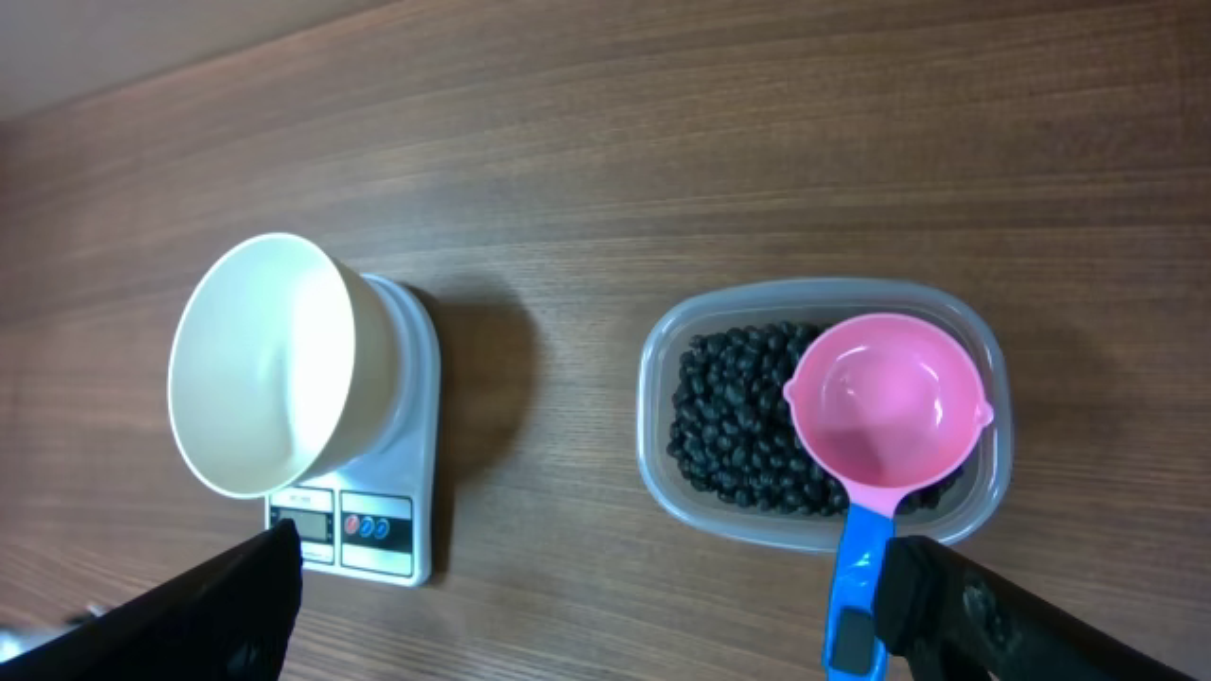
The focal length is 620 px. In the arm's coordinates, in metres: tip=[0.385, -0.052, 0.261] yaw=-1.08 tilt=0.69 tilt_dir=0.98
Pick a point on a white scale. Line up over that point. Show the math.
White scale: at (360, 509)
Going straight down, the gripper lands at: (764, 484)
Gap right in the picture ~ -0.285 m
Gap up in the picture ~ -0.029 m
Picture right, in the arm's axes = (cos(yaw), sin(yaw)) = (cos(-1.08), sin(-1.08)) = (0.471, -0.882)
Picture up, in the arm's axes = (-sin(yaw), cos(yaw)) = (0.882, 0.471)
Move = gap right * picture right + gap up * picture up = -0.285 * (0.471, -0.882) + (-0.029) * (0.882, 0.471) = (-0.160, 0.238) m
New position = tip + move = (0.385, -0.052) + (-0.160, 0.238) = (0.225, 0.186) m
Length of the move = sqrt((-0.160)**2 + 0.238**2) = 0.287 m
Already lined up (within 0.02 m)? 0.287 >= 0.02, so no
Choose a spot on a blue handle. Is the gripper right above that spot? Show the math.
Blue handle: at (846, 598)
Going straight down, the gripper lands at: (764, 484)
Gap right in the picture ~ 0.034 m
Gap up in the picture ~ -0.044 m
Picture right, in the arm's axes = (cos(yaw), sin(yaw)) = (cos(-1.08), sin(-1.08)) = (0.471, -0.882)
Picture up, in the arm's axes = (-sin(yaw), cos(yaw)) = (0.882, 0.471)
Move = gap right * picture right + gap up * picture up = 0.034 * (0.471, -0.882) + (-0.044) * (0.882, 0.471) = (-0.023, -0.051) m
New position = tip + move = (0.385, -0.052) + (-0.023, -0.051) = (0.362, -0.103) m
Length of the move = sqrt((-0.023)**2 + (-0.051)**2) = 0.056 m
Lined up (within 0.02 m)? 0.056 >= 0.02, so no
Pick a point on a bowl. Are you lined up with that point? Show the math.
Bowl: at (818, 301)
Going straight down, the gripper lands at: (764, 484)
Gap right in the picture ~ 0.028 m
Gap up in the picture ~ 0.085 m
Picture right, in the arm's axes = (cos(yaw), sin(yaw)) = (cos(-1.08), sin(-1.08)) = (0.471, -0.882)
Picture up, in the arm's axes = (-sin(yaw), cos(yaw)) = (0.882, 0.471)
Move = gap right * picture right + gap up * picture up = 0.028 * (0.471, -0.882) + 0.085 * (0.882, 0.471) = (0.088, 0.015) m
New position = tip + move = (0.385, -0.052) + (0.088, 0.015) = (0.473, -0.037) m
Length of the move = sqrt(0.088**2 + 0.015**2) = 0.089 m
Lined up (within 0.02 m)? 0.089 >= 0.02, so no
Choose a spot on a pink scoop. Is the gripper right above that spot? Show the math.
Pink scoop: at (884, 388)
Going straight down, the gripper lands at: (764, 484)
Gap right in the picture ~ 0.055 m
Gap up in the picture ~ 0.043 m
Picture right, in the arm's axes = (cos(yaw), sin(yaw)) = (cos(-1.08), sin(-1.08)) = (0.471, -0.882)
Picture up, in the arm's axes = (-sin(yaw), cos(yaw)) = (0.882, 0.471)
Move = gap right * picture right + gap up * picture up = 0.055 * (0.471, -0.882) + 0.043 * (0.882, 0.471) = (0.064, -0.028) m
New position = tip + move = (0.385, -0.052) + (0.064, -0.028) = (0.449, -0.080) m
Length of the move = sqrt(0.064**2 + (-0.028)**2) = 0.070 m
Lined up (within 0.02 m)? 0.070 >= 0.02, so no
